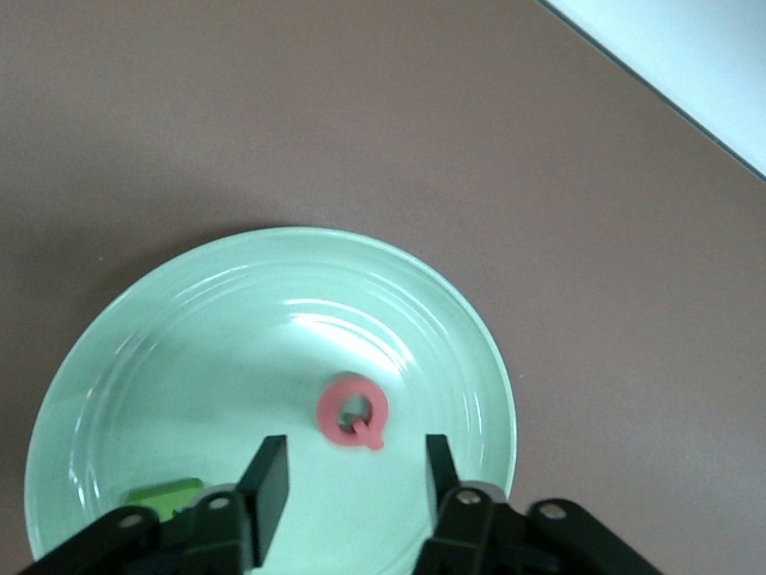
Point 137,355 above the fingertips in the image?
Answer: yes
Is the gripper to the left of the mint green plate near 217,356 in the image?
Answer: no
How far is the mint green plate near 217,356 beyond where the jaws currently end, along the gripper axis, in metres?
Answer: 0.033
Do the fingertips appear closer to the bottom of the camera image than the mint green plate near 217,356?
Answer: yes
